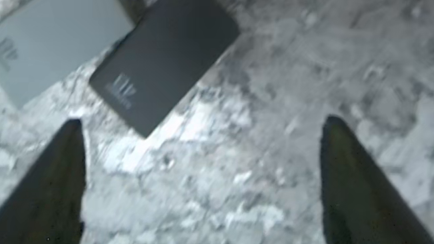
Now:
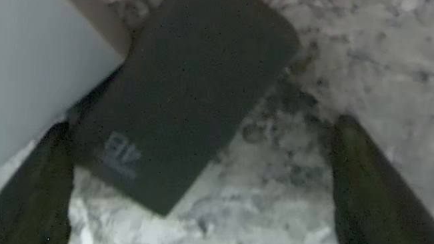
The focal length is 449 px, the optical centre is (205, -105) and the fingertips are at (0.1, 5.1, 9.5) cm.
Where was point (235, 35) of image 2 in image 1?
[202, 21]
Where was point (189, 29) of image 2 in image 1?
[175, 18]
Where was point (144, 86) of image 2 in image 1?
[144, 48]
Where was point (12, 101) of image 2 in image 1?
[61, 47]
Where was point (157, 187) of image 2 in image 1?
[142, 117]
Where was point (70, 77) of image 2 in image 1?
[99, 36]
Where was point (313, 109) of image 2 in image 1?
[247, 83]
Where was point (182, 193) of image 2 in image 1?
[155, 127]
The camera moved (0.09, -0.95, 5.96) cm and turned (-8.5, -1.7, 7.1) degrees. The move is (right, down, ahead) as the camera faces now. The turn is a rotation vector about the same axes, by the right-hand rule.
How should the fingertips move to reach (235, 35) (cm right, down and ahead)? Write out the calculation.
Match in image 1: (202, 21)
Lens distortion: small
Corrected for the turn = (202, 21) rotated by (8.5, 1.7, -7.1) degrees = (226, -50)
Parallax in y = -50 - 35 = -85 px
Pixels from centre = -50 - (-105) = 55 px
Depth = (focal length · move down - pixels from centre · move ahead) / parallax = (449 · (-0.95) - 55 · 5.96) / (-85) = (-426.55 - 327.8) / (-85) = -754.35 / (-85) = 8.9 cm
Right of the camera ≈ 0.6 cm
Down from the camera ≈ 2.6 cm
Offset = (right, down, depth) - fingertips = (0.6, 2.6, 8.9) - (0.1, 5.1, 9.5) = (0.5, -2.5, -0.6) cm
Between the fingers? no
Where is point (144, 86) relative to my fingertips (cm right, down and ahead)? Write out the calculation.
Match in image 1: (144, 48)
Lens distortion: small
Corrected for the turn = (144, 48) rotated by (8.5, 1.7, -7.1) degrees = (174, -18)
Parallax in y = -18 - 86 = -104 px
Pixels from centre = -18 - (-105) = 87 px
Depth = (focal length · move down - pixels from centre · move ahead) / parallax = (449 · (-0.95) - 87 · 5.96) / (-104) = (-426.55 - 518.52) / (-104) = -945.07 / (-104) = 9.1 cm
Right of the camera ≈ -1.2 cm
Down from the camera ≈ 3.6 cm
Offset = (right, down, depth) - fingertips = (-1.2, 3.6, 9.1) - (0.1, 5.1, 9.5) = (-1.3, -1.5, -0.4) cm
Between the fingers? maybe
